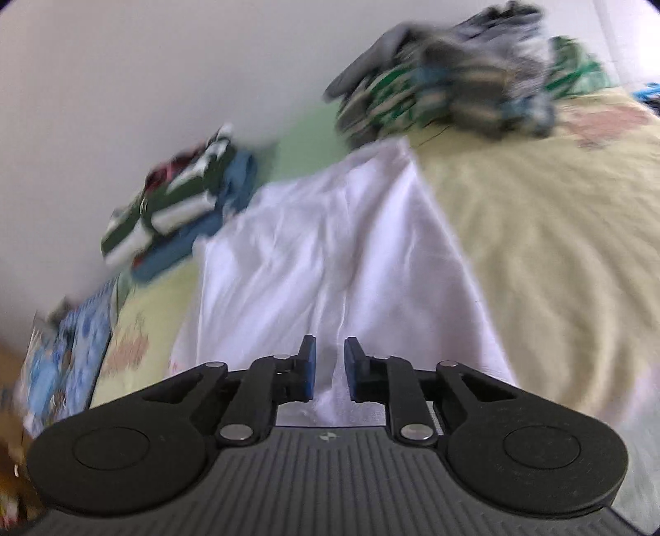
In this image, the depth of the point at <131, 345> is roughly 35.0 cm.
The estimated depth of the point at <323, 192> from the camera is 27.4 cm.
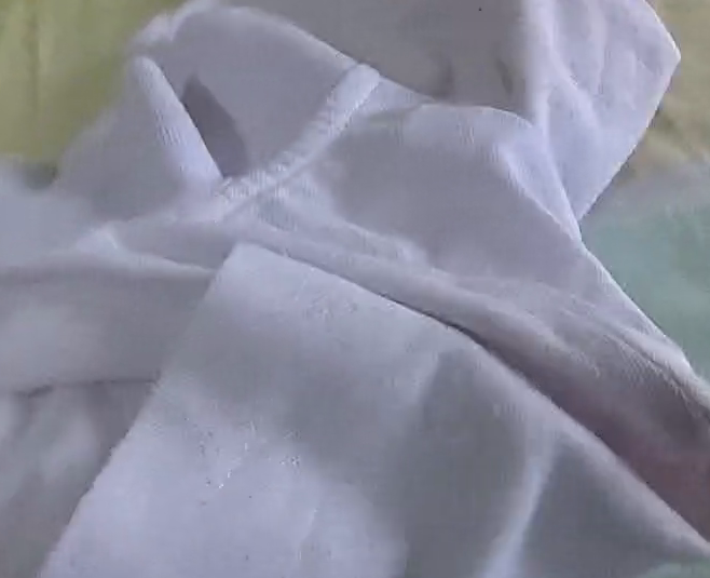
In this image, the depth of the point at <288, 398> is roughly 13.8 cm.
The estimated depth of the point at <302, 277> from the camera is 15.0 cm.
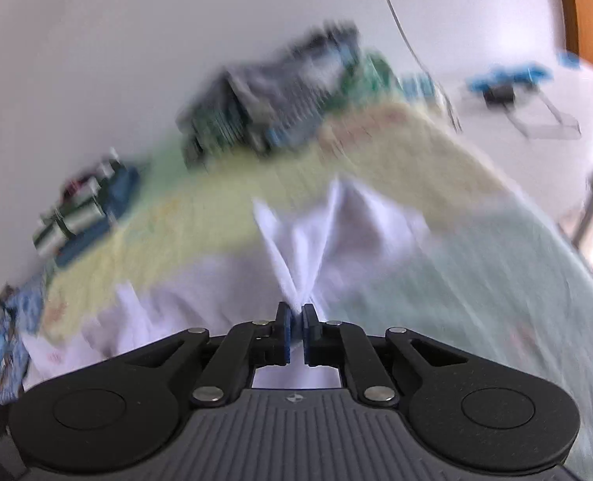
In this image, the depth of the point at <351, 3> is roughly 45.9 cm.
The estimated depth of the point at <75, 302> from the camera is 38.4 cm.
